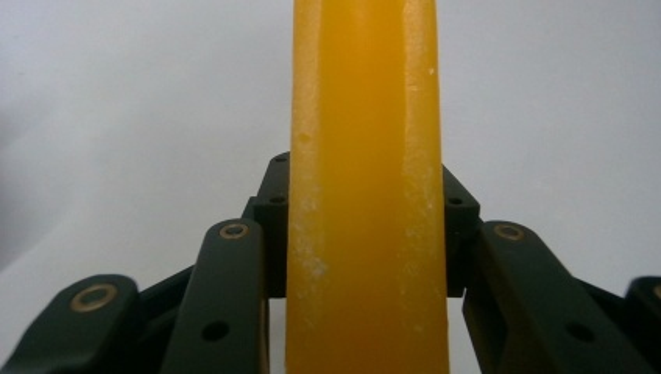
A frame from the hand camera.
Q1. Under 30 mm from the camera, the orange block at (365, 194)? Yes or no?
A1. no

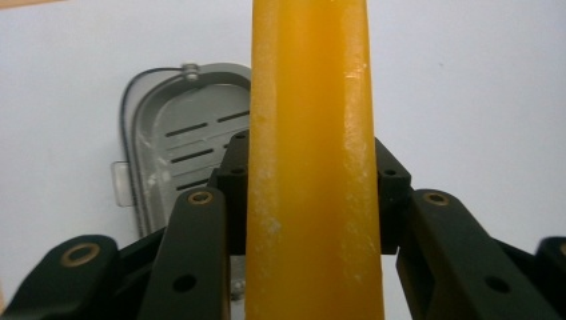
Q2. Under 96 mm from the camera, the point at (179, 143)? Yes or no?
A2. no

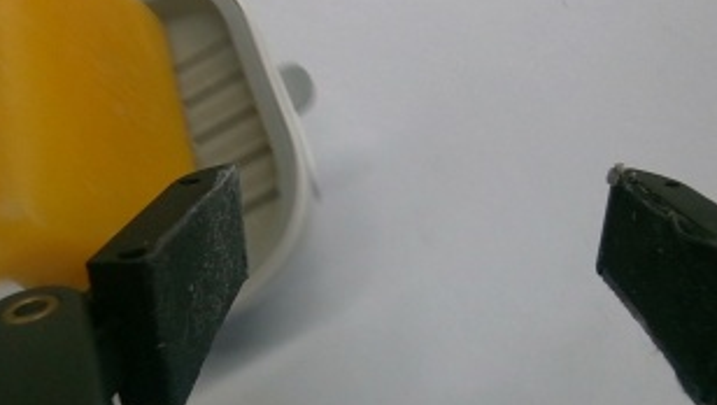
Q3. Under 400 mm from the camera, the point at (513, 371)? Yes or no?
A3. yes

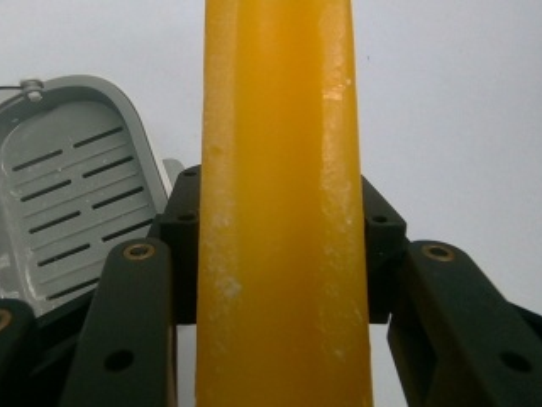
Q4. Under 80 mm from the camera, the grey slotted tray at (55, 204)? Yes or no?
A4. no

